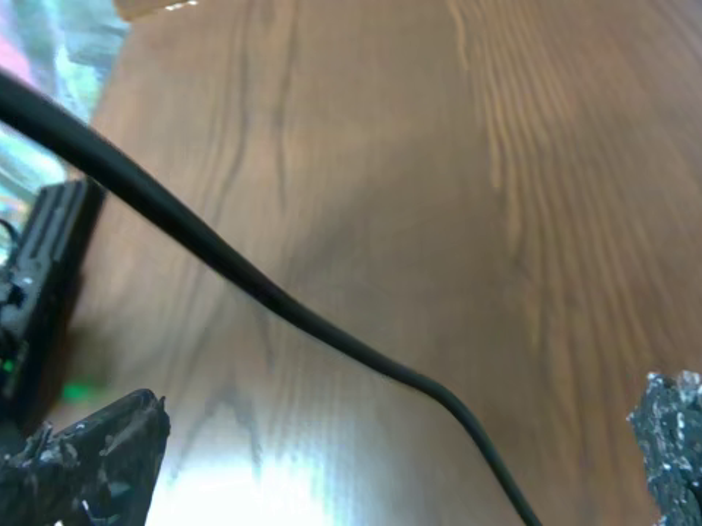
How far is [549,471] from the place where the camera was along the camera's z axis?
261mm

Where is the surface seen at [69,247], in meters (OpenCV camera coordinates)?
(-0.264, -0.015, 0.466)

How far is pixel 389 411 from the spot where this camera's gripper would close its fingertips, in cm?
22.0

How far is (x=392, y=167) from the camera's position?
41.8 cm

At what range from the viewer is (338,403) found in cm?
31.7

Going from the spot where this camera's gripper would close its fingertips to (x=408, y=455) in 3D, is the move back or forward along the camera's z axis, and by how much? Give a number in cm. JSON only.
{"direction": "forward", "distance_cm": 19.3}

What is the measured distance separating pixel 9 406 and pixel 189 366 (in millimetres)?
141

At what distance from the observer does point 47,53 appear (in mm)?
824

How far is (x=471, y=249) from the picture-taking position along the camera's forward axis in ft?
1.152

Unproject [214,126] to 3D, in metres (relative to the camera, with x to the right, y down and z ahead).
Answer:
(-0.146, -0.148, 0.524)

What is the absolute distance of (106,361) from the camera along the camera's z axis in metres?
0.393

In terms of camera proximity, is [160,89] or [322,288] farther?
[160,89]

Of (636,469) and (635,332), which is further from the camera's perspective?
(635,332)

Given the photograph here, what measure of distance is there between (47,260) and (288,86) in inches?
11.49

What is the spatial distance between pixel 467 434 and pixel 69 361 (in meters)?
0.323

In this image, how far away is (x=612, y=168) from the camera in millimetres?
355

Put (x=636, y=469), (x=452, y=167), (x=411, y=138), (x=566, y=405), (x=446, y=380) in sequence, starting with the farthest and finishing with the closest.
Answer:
(x=411, y=138)
(x=452, y=167)
(x=446, y=380)
(x=566, y=405)
(x=636, y=469)

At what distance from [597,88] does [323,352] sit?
329 millimetres

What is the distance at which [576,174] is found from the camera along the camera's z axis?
360 mm

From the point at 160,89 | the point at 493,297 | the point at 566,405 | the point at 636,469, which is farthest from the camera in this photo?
the point at 160,89

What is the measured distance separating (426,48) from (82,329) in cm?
42.5

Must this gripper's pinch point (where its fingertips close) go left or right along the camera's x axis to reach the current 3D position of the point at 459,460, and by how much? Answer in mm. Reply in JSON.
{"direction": "right", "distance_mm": 58}

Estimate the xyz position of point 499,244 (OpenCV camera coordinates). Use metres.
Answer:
(0.111, -0.014, 0.347)

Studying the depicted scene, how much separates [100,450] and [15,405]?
379 millimetres

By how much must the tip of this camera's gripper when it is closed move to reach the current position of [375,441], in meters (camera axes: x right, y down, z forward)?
(0.008, 0.078, 0.202)

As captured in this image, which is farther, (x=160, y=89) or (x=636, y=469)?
(x=160, y=89)

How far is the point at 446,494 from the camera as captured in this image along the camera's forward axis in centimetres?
27.0
